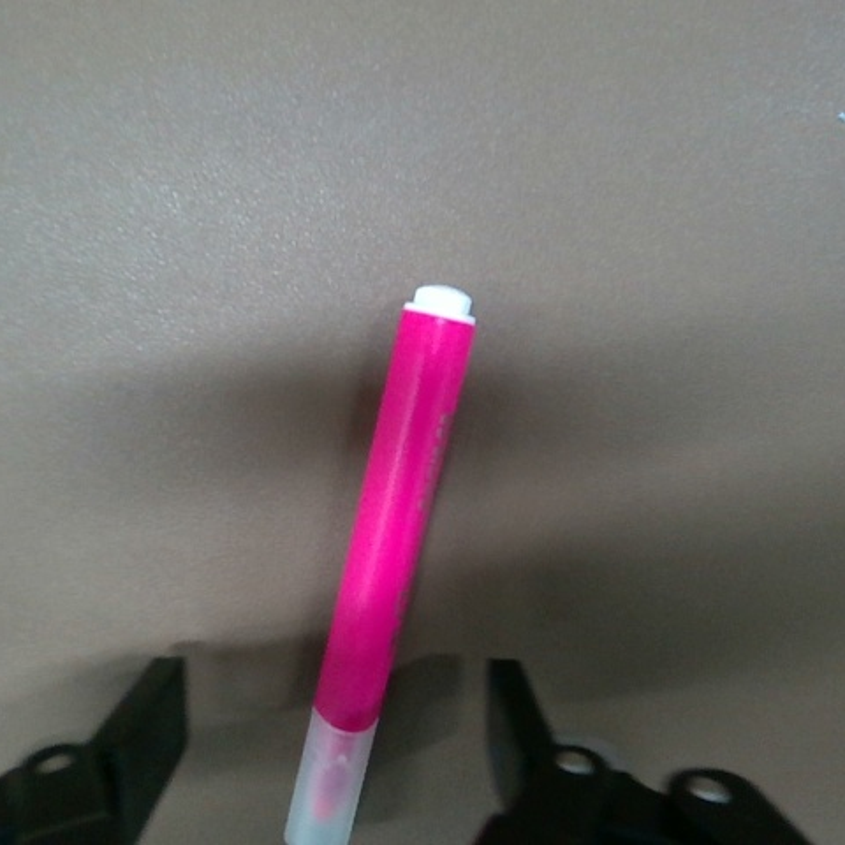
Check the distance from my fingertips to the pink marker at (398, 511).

Roughly 57 mm

